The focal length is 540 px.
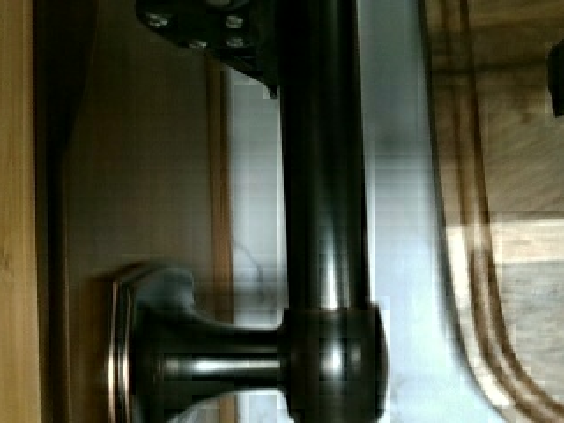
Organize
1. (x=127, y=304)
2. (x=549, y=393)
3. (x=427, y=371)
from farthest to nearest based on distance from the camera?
(x=427, y=371) > (x=549, y=393) > (x=127, y=304)

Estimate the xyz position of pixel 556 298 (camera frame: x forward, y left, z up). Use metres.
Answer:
(0.188, -0.096, -0.031)

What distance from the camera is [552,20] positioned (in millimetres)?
192

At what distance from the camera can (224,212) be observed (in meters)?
0.218

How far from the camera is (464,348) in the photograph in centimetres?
19.5

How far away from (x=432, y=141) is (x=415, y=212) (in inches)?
1.11

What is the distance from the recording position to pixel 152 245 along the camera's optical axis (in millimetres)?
152

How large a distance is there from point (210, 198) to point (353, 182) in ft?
0.257

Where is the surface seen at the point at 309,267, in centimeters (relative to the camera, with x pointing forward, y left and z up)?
(13.7, -0.7, -1.4)

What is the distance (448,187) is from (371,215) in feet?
0.106

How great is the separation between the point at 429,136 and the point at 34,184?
0.151m

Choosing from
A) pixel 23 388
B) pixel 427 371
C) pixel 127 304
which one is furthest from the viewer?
pixel 427 371

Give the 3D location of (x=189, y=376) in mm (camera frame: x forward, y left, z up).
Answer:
(135, 22, -40)

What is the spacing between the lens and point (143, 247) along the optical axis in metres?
0.146

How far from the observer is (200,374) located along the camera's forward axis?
0.135 metres

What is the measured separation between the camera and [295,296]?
13.9cm

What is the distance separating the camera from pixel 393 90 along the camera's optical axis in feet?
0.698

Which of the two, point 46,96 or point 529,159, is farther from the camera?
point 529,159

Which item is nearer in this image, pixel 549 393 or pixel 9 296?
pixel 9 296

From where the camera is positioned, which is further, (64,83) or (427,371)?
(427,371)

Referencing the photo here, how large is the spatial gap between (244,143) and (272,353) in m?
0.109

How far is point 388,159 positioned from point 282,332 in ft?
0.324

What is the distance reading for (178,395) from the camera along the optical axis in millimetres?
134
